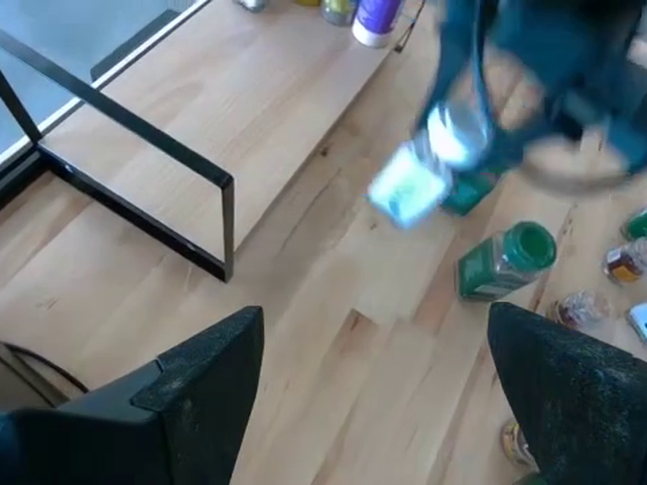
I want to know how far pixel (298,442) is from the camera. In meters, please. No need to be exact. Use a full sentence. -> Measured from the camera, pixel (298,442) is 0.37 m away.
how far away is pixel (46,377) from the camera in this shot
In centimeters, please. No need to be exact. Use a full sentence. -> Along the camera's viewing axis, pixel (46,377) is 35 cm out.
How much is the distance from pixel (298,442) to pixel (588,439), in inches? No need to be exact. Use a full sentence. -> A string stretched from pixel (298,442) to pixel (588,439) would measure 13 in.
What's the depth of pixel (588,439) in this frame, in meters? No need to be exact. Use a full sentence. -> The distance between the lens and pixel (588,439) is 0.07 m.
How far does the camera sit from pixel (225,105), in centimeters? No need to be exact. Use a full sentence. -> In this image, the depth of pixel (225,105) is roughly 44 cm.
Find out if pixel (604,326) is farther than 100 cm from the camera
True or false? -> false
